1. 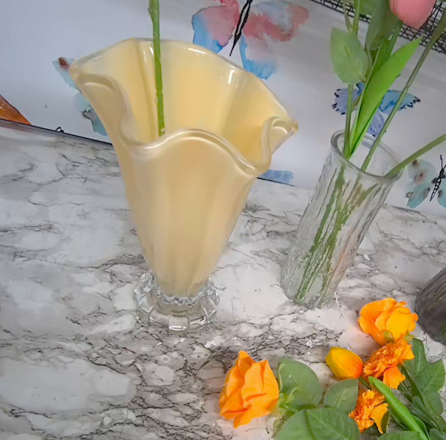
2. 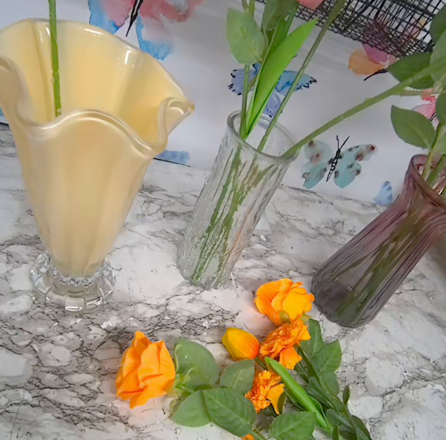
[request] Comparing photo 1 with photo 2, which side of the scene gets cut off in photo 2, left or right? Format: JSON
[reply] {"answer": "left"}
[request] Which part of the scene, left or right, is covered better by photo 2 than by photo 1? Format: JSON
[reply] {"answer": "right"}
